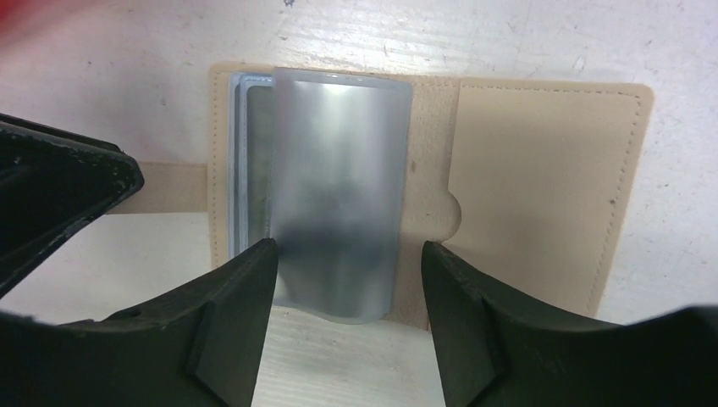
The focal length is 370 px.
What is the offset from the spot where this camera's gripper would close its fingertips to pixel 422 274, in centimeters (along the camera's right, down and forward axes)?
(3.0, 1.1, 0.2)

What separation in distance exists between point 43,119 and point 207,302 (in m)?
0.152

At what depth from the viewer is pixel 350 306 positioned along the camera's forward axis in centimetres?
15.1

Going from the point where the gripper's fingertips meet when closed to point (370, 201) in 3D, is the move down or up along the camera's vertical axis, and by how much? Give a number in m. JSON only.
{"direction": "up", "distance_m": 0.019}

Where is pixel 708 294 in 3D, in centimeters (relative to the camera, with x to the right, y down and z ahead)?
(14.2, 3.7, 14.7)

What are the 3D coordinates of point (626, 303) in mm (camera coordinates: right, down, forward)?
(113, 42, 151)

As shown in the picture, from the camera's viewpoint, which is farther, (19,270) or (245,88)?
(245,88)

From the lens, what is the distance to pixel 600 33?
132 mm

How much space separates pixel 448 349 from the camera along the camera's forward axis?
11.1cm

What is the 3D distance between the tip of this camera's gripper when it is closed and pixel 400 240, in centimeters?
2.4

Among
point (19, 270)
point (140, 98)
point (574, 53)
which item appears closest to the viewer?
point (19, 270)

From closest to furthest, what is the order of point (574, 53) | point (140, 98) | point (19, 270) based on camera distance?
point (19, 270) < point (574, 53) < point (140, 98)

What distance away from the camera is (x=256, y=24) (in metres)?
0.146

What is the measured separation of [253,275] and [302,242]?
0.110 feet

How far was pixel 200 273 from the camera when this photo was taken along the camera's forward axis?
0.174 metres

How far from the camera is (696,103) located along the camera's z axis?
0.133 metres

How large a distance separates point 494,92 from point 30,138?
0.495 feet

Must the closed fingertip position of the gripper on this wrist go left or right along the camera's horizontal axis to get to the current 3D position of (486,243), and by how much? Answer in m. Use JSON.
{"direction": "right", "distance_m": 0.058}

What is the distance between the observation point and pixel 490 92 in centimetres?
14.1

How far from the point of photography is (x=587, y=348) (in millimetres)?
47

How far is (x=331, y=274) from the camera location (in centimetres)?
14.7

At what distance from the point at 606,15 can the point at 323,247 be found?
0.440 feet

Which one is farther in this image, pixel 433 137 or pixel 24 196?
pixel 433 137

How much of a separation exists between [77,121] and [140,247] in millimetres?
63

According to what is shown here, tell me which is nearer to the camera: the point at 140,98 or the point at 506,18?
the point at 506,18

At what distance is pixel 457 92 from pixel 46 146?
136 mm

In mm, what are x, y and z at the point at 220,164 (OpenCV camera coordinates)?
(-59, -17, 161)
